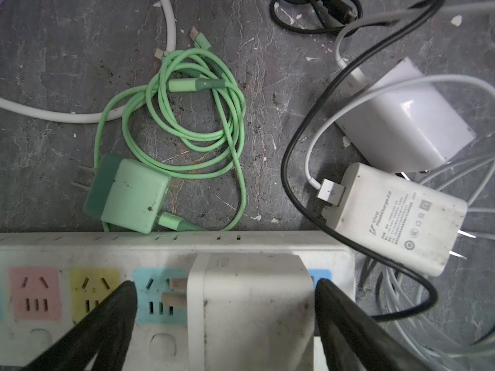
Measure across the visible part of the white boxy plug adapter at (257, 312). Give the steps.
True size ≈ 5.5 cm
Edges: (187, 312), (314, 312)
Size in pixels = 314 - 187 = 127 px
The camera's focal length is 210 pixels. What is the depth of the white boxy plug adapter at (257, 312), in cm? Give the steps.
Distance from the camera = focal length · true size / size in pixels = 210 · 5.5 / 127 = 9.1 cm
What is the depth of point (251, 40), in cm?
16.2
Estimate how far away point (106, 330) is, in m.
0.07
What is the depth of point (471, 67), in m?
0.15
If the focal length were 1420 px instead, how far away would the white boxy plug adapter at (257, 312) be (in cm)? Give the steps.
Distance from the camera = focal length · true size / size in pixels = 1420 · 5.5 / 127 = 61.5 cm
